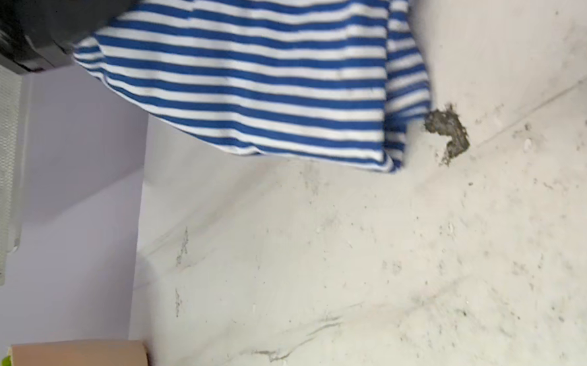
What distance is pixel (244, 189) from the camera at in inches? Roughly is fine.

16 inches.

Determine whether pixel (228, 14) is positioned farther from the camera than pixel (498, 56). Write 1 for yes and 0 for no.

1

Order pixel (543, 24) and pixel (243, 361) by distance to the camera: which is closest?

Pixel (543, 24).

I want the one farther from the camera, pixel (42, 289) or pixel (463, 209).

Pixel (42, 289).

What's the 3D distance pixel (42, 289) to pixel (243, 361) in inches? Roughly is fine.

16 inches.

